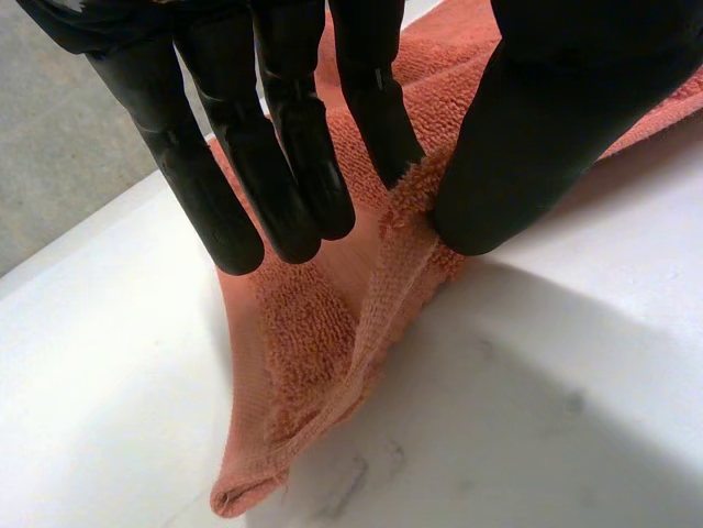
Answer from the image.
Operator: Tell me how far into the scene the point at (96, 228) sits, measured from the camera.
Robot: Its depth is about 18.5 in.
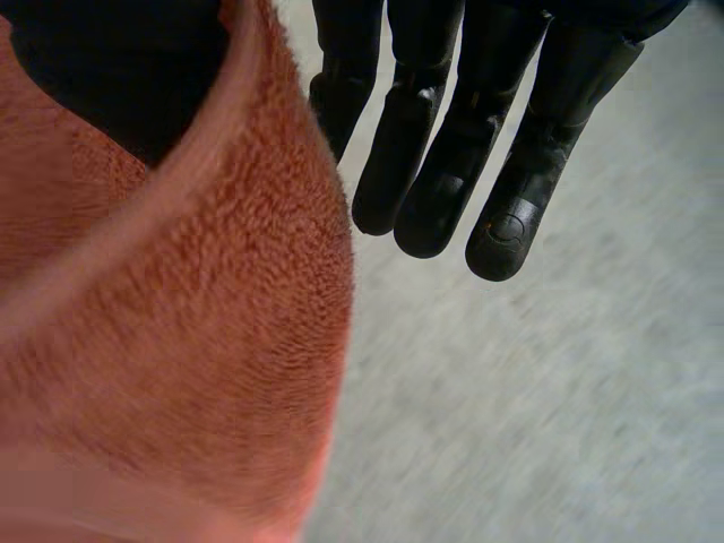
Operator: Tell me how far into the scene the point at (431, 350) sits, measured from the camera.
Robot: Its depth is about 22.2 in.
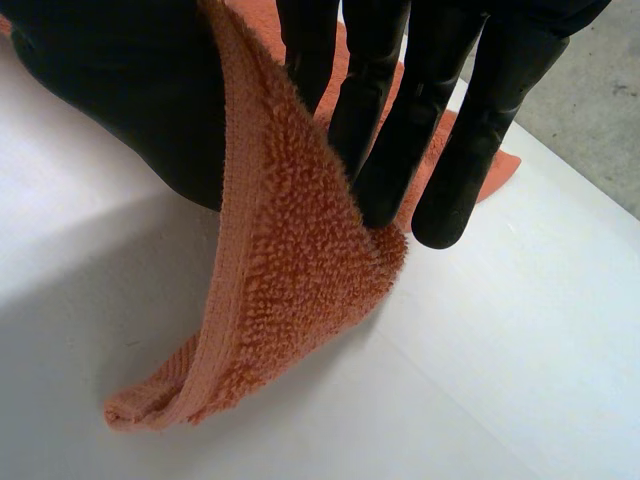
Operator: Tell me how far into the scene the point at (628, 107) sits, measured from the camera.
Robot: Its depth is about 20.1 in.
